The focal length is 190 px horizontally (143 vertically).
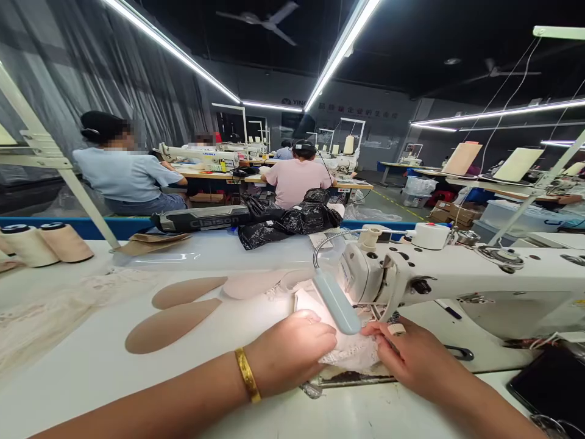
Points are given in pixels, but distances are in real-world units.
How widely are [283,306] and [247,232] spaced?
283mm

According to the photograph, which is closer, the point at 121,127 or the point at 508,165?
the point at 508,165

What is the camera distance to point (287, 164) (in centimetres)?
118.1

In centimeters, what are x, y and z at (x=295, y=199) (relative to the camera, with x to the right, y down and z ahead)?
(3.1, -17.2, 126.3)

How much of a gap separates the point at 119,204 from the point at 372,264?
155.6 centimetres

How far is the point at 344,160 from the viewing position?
155.5cm

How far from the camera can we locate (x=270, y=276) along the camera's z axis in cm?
42.9

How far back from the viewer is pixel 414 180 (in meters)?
2.812

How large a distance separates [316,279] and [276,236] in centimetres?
33.4

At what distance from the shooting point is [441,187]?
286.2 cm

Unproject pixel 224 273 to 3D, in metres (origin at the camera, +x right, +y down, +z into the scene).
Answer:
(-0.144, 0.158, 0.444)

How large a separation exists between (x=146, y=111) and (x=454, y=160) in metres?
4.389

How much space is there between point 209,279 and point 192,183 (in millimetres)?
1504

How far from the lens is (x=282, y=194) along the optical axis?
1.275m

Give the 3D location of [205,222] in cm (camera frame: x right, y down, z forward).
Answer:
(-24.4, 1.3, 59.2)

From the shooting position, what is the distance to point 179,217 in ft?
1.842

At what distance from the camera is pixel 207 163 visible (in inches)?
62.85

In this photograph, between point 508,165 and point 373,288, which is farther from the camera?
point 508,165

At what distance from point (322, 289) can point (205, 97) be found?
249.81 inches

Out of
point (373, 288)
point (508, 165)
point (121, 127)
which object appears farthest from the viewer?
point (121, 127)

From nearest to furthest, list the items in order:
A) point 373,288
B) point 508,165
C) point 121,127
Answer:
point 373,288 → point 508,165 → point 121,127

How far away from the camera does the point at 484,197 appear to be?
2.074 meters
